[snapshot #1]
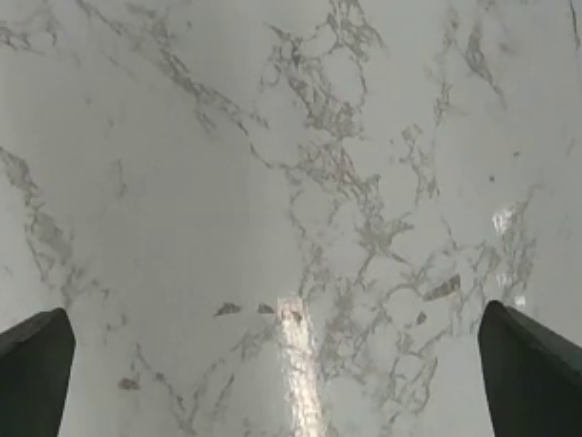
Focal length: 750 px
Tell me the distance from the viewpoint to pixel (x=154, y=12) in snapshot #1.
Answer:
38.0 centimeters
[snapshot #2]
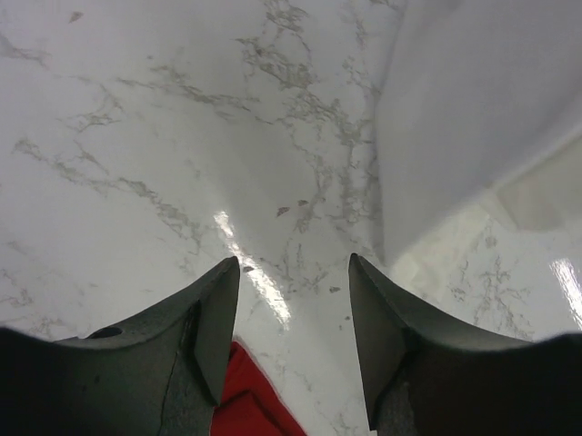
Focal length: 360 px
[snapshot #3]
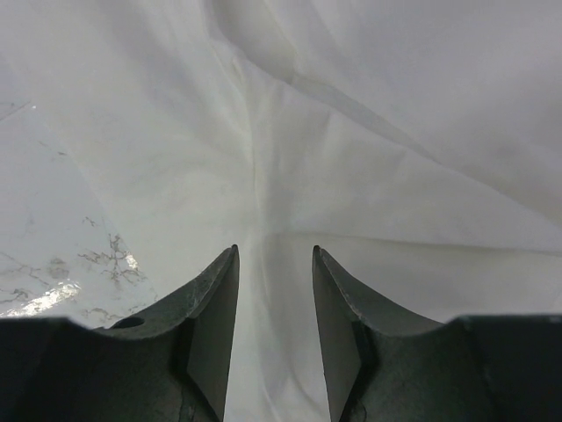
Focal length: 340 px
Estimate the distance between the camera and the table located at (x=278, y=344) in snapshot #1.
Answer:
39.6 centimeters
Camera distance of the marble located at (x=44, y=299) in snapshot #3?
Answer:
20.2 centimeters
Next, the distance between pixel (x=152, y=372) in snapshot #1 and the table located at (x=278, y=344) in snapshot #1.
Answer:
6.7 centimeters
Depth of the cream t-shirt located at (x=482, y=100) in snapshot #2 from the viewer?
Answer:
33.1 centimeters
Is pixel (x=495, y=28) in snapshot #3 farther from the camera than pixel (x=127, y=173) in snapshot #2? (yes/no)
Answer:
no
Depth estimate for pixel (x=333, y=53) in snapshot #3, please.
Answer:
15.9 centimeters
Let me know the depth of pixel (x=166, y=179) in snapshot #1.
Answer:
37.9 centimeters
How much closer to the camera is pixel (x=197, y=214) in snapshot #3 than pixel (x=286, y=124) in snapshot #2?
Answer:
13.1 centimeters
